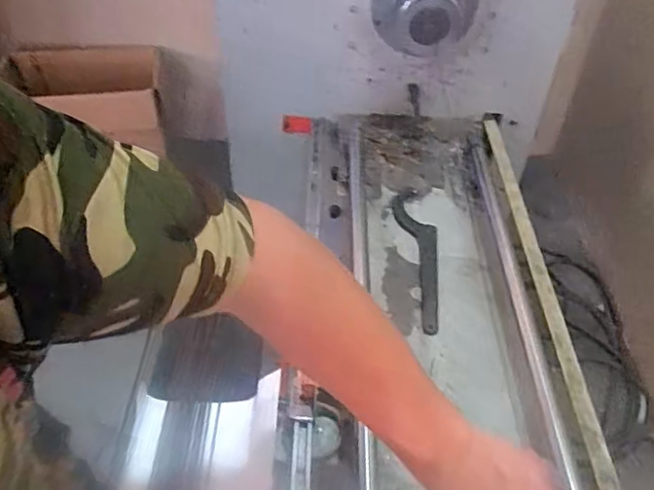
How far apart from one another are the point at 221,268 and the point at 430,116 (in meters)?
1.019

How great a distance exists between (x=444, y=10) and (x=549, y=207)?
1.087m

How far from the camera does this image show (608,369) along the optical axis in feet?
5.546

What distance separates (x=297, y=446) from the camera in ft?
2.526

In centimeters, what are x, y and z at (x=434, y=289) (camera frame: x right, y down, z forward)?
(16.9, 6.9, 94.2)

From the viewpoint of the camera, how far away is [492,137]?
51.15 inches

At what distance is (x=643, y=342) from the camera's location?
1663mm

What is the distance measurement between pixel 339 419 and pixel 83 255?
586 mm

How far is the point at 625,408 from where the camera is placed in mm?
1611

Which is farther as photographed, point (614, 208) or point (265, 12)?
point (614, 208)

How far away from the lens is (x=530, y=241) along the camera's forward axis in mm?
1046

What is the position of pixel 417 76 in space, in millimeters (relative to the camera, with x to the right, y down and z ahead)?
(186, -344, 1226)

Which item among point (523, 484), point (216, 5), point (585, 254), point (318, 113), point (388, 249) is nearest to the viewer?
point (523, 484)

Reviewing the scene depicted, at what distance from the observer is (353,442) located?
816 millimetres

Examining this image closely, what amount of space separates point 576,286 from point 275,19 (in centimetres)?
126.6

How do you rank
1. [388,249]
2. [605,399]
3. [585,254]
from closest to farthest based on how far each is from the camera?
1. [388,249]
2. [605,399]
3. [585,254]

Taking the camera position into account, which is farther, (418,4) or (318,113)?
(318,113)

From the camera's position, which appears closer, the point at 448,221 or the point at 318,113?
the point at 448,221

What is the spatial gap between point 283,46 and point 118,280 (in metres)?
0.991

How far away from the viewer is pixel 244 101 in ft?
4.318

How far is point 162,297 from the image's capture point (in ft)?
1.123

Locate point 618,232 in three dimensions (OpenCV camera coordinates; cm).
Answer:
(87.0, -3.6, 179.5)

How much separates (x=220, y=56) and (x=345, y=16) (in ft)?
0.879
